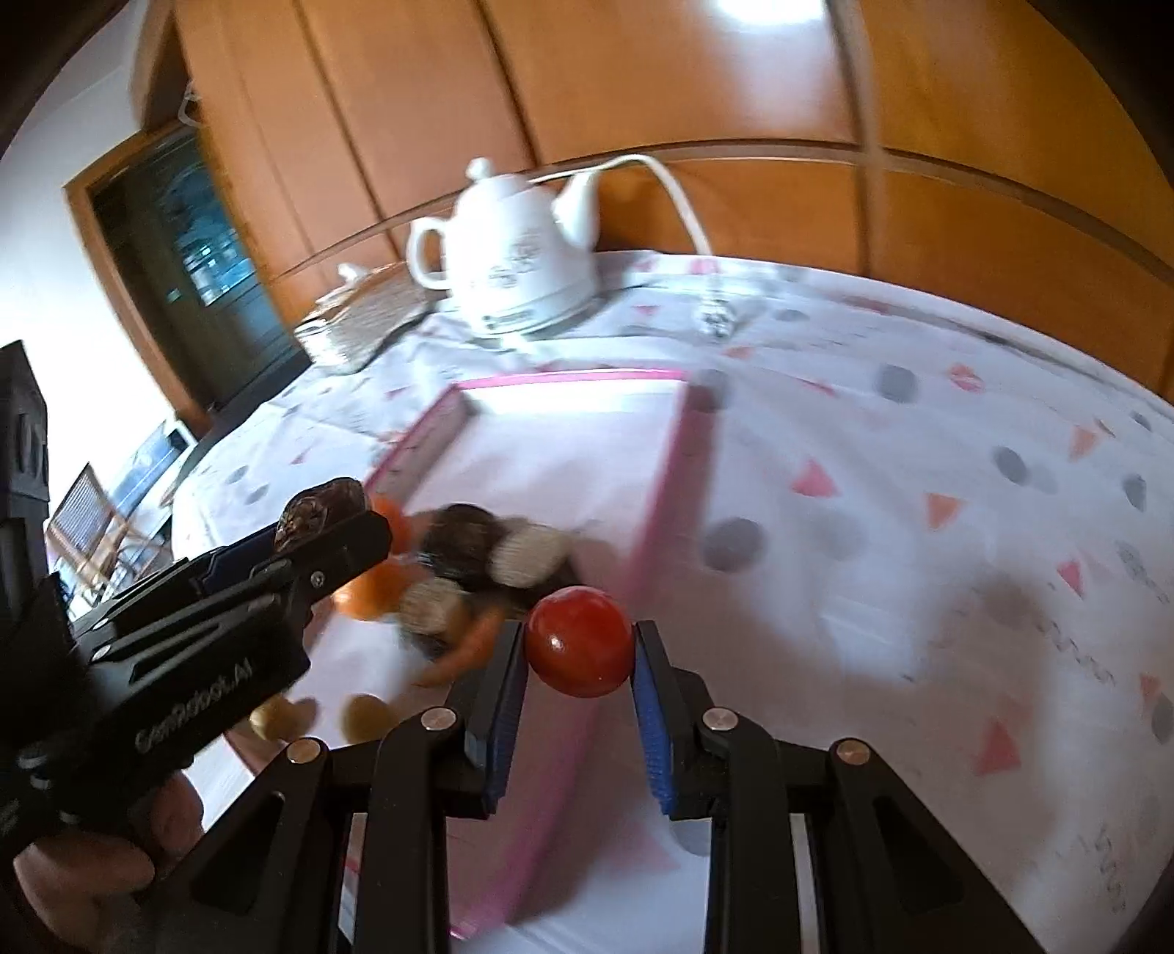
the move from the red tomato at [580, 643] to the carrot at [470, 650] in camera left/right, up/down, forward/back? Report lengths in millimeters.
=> 46 left, 27 down, 74 forward
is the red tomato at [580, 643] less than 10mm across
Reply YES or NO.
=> NO.
